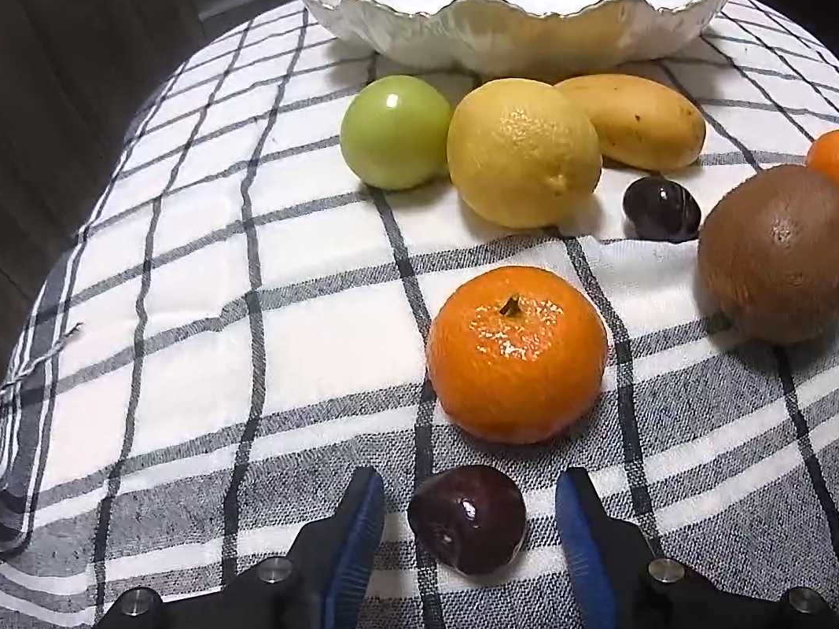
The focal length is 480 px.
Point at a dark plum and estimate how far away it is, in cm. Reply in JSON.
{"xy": [468, 516], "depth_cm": 10.5}
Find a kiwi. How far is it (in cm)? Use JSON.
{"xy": [782, 246], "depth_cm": 11.3}
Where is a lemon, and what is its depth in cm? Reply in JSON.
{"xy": [524, 157], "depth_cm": 14.1}
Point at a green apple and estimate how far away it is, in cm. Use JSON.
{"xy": [394, 129], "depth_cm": 16.6}
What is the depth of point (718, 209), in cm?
13.4
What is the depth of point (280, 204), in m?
0.203
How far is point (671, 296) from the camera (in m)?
0.158
